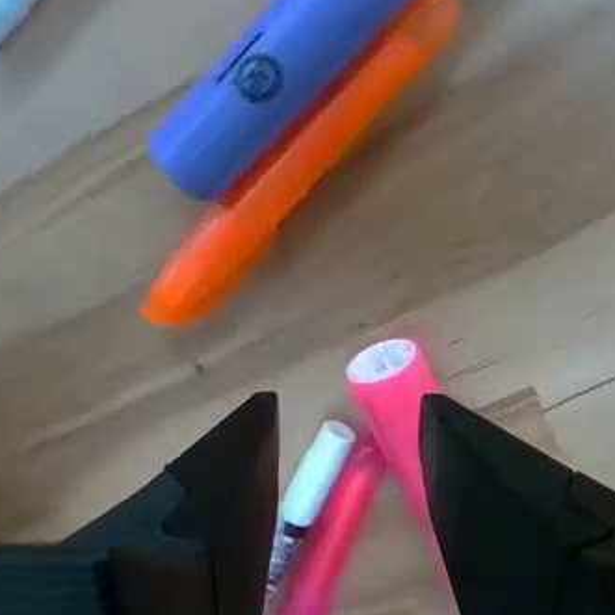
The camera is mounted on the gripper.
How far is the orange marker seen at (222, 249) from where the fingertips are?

4.5 cm

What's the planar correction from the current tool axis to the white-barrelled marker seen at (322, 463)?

0.6 cm to the left, 2.8 cm down

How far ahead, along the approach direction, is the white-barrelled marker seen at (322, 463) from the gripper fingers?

3.1 cm

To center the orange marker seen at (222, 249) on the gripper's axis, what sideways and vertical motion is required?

2.7 cm to the left, 2.7 cm up

